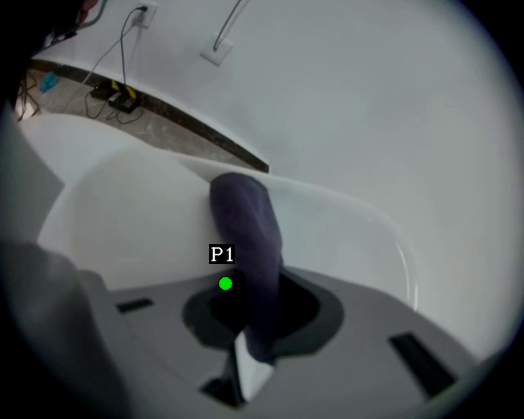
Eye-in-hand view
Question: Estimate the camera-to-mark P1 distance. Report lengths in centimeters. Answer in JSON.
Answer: {"answer_cm": 5.9}

